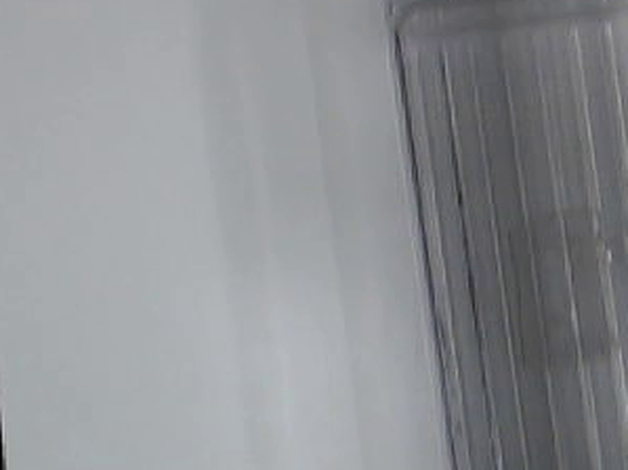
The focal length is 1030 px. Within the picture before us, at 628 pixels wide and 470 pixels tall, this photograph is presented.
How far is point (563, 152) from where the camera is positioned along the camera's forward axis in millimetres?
344

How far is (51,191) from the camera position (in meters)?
0.35

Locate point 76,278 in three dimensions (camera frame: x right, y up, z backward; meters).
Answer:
(-0.080, -0.014, -0.357)

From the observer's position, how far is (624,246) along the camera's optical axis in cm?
34.5

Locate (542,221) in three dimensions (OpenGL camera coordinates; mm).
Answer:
(77, 5, -346)

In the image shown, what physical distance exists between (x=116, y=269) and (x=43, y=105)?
0.199 ft

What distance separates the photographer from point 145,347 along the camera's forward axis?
35.7 centimetres

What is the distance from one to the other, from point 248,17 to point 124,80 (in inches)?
1.85

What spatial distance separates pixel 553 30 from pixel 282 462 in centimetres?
17.2

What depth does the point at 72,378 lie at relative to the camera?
0.36 meters

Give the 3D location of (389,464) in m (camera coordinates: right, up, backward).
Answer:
(0.026, -0.077, -0.355)

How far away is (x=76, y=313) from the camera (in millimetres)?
358

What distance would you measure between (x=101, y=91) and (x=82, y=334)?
0.08 metres

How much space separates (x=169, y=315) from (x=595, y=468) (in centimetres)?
15.2

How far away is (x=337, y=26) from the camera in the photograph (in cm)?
34.6

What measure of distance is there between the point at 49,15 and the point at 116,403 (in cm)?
13.3

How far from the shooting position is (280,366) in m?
0.35

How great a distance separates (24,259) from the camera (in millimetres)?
357
